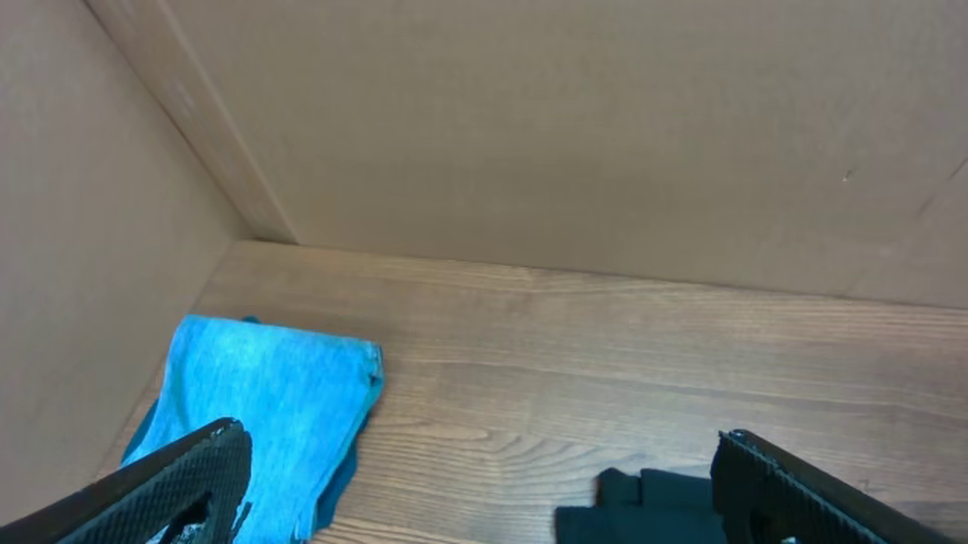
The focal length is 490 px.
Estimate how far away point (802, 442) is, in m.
0.576
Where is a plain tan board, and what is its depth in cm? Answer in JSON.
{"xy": [123, 224], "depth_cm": 60.6}
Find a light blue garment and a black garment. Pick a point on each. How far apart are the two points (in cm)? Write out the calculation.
Light blue garment: pixel (291, 380), depth ≈ 55.9 cm
Black garment: pixel (654, 505), depth ≈ 53.8 cm
Difference in the image plane ≈ 42.9 cm
Depth difference = 55.9 - 53.8 = 2.1 cm
Straight-line distance = sqrt(difference in the image plane^2 + depth difference^2) = sqrt(42.9^2 + 2.1^2) = 43.0 cm
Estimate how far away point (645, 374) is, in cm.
64.0
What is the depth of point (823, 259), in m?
0.636
